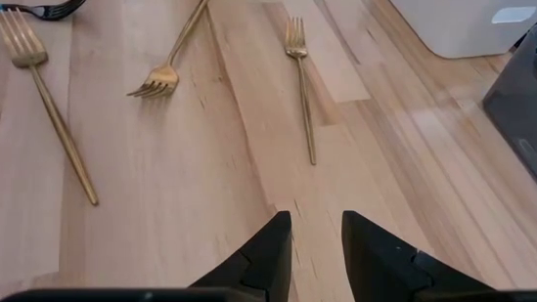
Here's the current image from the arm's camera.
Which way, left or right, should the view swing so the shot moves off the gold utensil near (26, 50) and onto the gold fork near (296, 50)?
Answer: right
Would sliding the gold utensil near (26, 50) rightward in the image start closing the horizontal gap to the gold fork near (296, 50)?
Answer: yes
